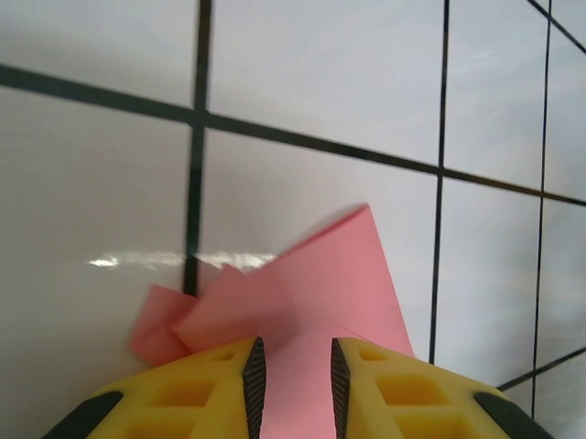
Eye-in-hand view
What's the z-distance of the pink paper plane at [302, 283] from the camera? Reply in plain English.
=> Relative to the camera, the pink paper plane at [302, 283] sits at a depth of 105 millimeters.
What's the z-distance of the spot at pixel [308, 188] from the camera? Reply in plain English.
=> Relative to the camera, the spot at pixel [308, 188] sits at a depth of 105 millimeters.
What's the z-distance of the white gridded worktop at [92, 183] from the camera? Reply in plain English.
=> Relative to the camera, the white gridded worktop at [92, 183] sits at a depth of 73 millimeters.
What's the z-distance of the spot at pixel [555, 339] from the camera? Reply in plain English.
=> Relative to the camera, the spot at pixel [555, 339] sits at a depth of 217 millimeters.
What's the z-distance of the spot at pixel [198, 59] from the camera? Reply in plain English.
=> Relative to the camera, the spot at pixel [198, 59] sits at a depth of 85 millimeters.
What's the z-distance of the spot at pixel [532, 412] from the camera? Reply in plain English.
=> Relative to the camera, the spot at pixel [532, 412] sits at a depth of 200 millimeters.
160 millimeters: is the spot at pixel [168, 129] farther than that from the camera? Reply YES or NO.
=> NO.
